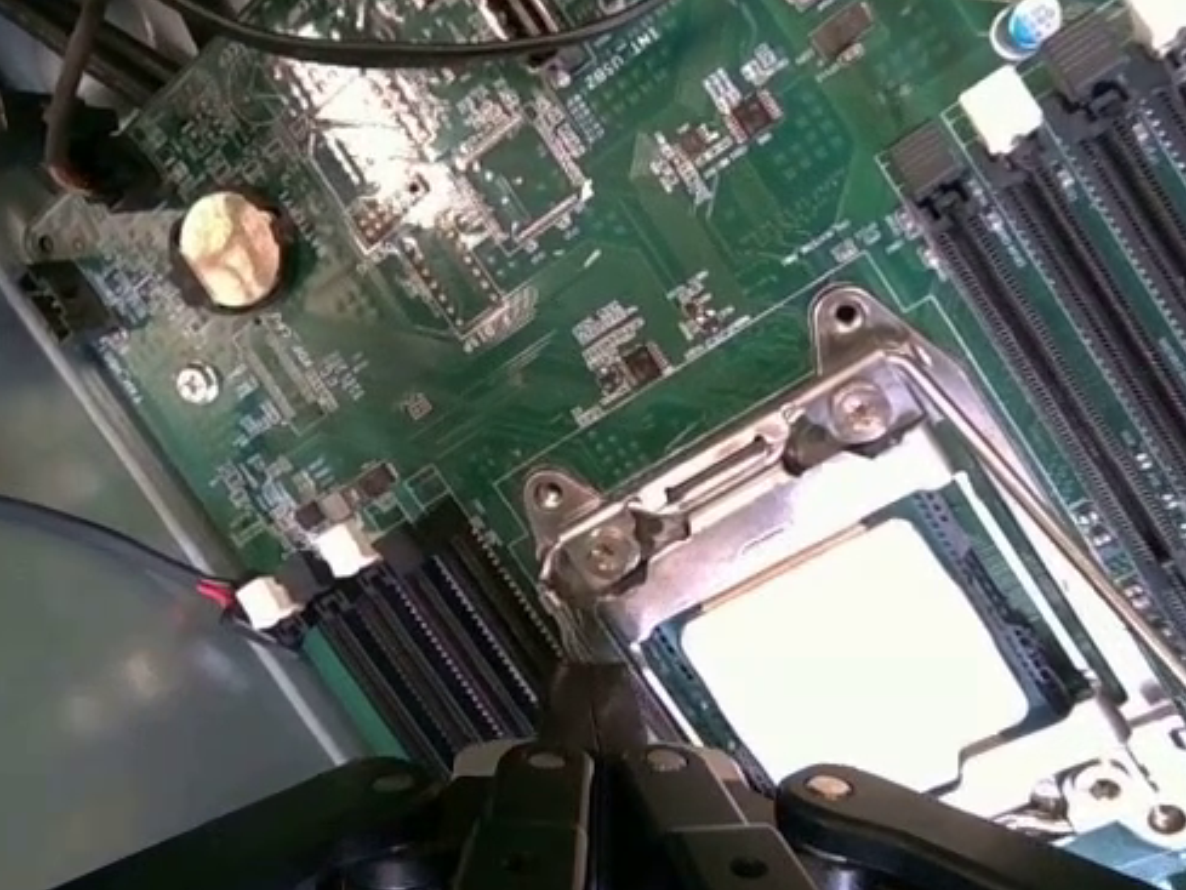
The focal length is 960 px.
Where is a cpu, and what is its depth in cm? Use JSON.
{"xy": [857, 648], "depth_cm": 15.0}
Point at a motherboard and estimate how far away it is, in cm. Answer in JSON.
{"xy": [537, 229], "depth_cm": 15.5}
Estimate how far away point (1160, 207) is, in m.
0.125
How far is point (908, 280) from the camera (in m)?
0.140
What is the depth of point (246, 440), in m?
0.181
